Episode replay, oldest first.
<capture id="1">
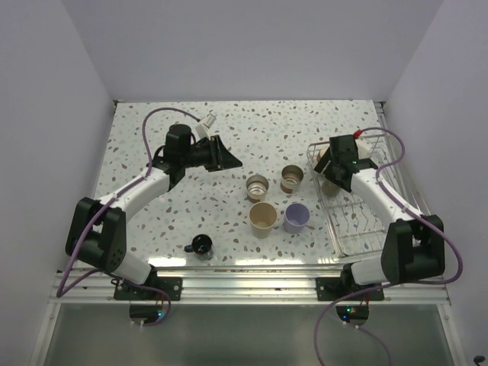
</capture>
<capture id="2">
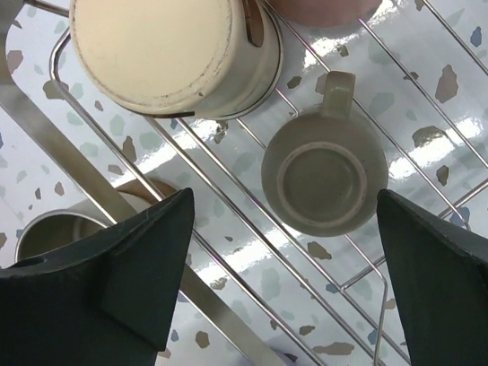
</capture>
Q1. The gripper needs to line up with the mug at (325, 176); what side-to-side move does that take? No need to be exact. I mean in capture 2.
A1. 18mm right

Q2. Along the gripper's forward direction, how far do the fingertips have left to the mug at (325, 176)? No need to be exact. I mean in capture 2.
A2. 12mm

